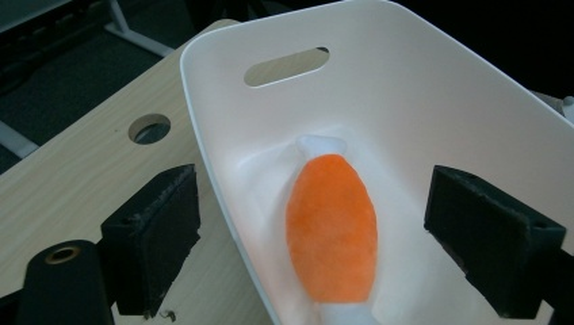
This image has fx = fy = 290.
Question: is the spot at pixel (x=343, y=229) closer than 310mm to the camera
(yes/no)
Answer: Yes.

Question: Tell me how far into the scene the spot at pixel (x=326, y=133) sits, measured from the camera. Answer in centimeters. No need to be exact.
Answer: Estimated at 33cm.

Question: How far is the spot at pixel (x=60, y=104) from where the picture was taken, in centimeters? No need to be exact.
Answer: The depth is 124cm.

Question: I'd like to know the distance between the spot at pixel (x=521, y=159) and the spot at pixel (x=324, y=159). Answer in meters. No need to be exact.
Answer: Somewhere around 0.14m.

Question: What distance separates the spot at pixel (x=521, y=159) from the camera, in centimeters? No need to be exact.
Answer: The spot at pixel (x=521, y=159) sits about 20cm away.

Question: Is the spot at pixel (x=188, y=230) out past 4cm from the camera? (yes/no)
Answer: Yes.

